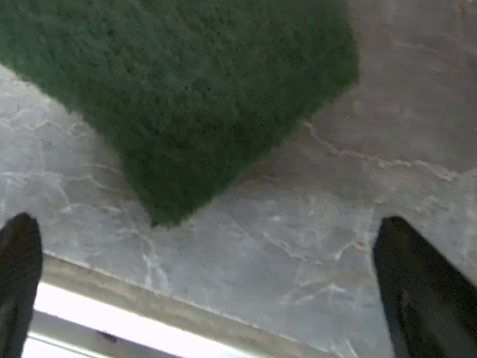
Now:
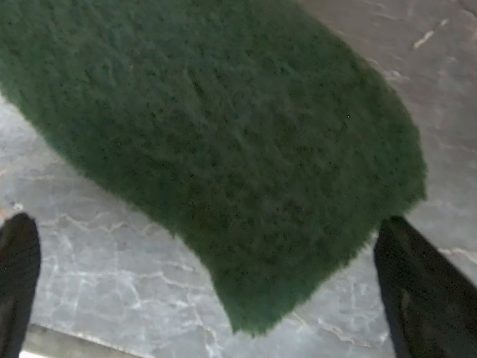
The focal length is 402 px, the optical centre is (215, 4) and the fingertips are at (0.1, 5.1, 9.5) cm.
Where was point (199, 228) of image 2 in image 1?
[98, 104]
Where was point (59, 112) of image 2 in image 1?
out of view
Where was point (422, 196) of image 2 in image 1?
[355, 80]
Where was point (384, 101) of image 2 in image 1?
out of view
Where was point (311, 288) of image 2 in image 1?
[231, 177]
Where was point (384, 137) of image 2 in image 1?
[304, 9]
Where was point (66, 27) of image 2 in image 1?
out of view
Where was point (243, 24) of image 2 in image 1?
out of view
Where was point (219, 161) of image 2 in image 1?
[115, 30]
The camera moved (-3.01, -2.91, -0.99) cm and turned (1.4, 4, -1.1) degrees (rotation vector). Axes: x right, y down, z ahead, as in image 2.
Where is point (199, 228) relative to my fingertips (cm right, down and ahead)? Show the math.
Match in image 1: (98, 104)
Lens distortion: small
Corrected for the turn = (98, 104) rotated by (-1.4, -4, 1.1) degrees = (64, 114)
Shift in x = 64 - 199 = -135 px
Pixels from centre = 64 - 215 = -151 px
Depth = (focal length × move right - pixels from centre × move ahead) / shift = (402 × (-3.01) - (-151) × (-0.99)) / (-135) = (-1210.02 - 149.49) / (-135) = -1359.51 / (-135) = 10.1 cm
Right of the camera ≈ -0.4 cm
Down from the camera ≈ 5.2 cm
Offset = (right, down, depth) - fingertips = (-0.4, 5.2, 10.1) - (0.1, 5.1, 9.5) = (-0.5, 0.1, 0.6) cm
Between the fingers? yes
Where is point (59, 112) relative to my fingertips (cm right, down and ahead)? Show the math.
Match in image 1: out of view, so can't triangulate
Depth ≈ 9.4 cm
Right of the camera ≈ -3.6 cm
Down from the camera ≈ 2.3 cm
Offset = (right, down, depth) - fingertips = (-3.6, 2.3, 9.4) - (0.1, 5.1, 9.5) = (-3.7, -2.8, -0.1) cm
Between the fingers? no
